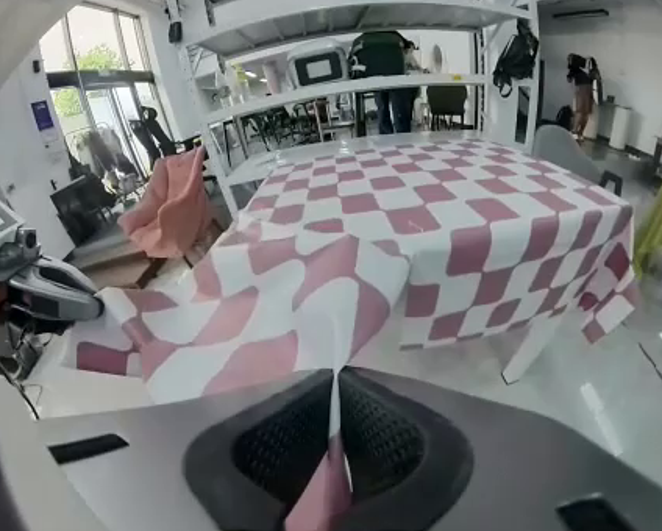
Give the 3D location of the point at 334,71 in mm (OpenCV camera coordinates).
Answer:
(13, -1011, 1002)

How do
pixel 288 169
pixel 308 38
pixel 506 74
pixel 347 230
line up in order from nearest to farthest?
pixel 347 230 < pixel 288 169 < pixel 506 74 < pixel 308 38

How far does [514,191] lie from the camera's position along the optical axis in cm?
36.4

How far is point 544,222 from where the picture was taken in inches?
11.22

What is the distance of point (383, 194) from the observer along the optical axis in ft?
1.431

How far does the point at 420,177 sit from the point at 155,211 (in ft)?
6.898

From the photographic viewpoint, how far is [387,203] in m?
0.399

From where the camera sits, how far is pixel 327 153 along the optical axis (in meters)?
1.361

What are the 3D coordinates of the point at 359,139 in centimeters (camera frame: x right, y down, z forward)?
(21.2, -93.6, 160.6)

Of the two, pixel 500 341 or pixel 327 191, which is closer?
pixel 327 191

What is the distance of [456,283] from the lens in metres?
0.335

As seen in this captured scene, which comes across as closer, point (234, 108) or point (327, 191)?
point (327, 191)

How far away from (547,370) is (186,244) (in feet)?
7.173

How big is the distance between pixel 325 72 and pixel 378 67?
28.6 centimetres

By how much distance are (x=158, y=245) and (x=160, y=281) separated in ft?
1.433

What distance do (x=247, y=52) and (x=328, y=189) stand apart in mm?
1643

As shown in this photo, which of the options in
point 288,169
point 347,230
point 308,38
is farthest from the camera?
point 308,38

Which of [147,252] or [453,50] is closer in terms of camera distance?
[147,252]

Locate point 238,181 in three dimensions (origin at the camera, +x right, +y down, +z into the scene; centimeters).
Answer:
(-54.3, -48.0, 127.2)

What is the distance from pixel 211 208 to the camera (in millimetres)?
1786

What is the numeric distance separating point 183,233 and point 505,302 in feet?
5.888

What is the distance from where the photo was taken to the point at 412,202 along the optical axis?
0.388 m

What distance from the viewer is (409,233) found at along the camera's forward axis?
314mm
